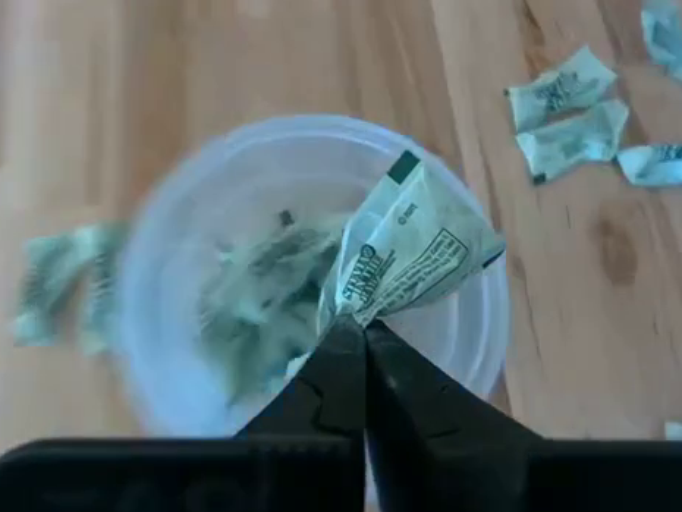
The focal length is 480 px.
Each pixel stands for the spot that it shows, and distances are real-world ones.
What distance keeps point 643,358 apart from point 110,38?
11.95 inches

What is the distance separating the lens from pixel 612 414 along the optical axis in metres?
0.210

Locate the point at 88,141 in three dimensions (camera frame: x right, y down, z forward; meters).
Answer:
(-0.124, -0.056, 0.227)

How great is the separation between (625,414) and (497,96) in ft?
0.534

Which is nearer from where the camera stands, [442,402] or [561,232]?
[442,402]

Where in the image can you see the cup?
(166, 228)

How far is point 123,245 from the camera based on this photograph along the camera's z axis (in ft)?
0.698

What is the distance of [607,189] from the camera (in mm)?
239

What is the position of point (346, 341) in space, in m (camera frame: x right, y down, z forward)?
(0.001, 0.017, 0.095)

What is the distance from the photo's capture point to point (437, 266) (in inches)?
4.71

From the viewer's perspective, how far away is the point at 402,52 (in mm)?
252

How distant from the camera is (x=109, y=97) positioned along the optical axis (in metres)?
0.234

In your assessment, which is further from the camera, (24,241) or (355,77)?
(355,77)

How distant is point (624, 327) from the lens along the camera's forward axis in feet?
0.724

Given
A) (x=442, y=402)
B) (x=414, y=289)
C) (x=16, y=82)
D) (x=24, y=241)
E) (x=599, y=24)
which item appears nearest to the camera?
(x=442, y=402)

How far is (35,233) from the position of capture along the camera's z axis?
214 millimetres

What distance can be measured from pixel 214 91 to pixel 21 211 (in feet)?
0.358
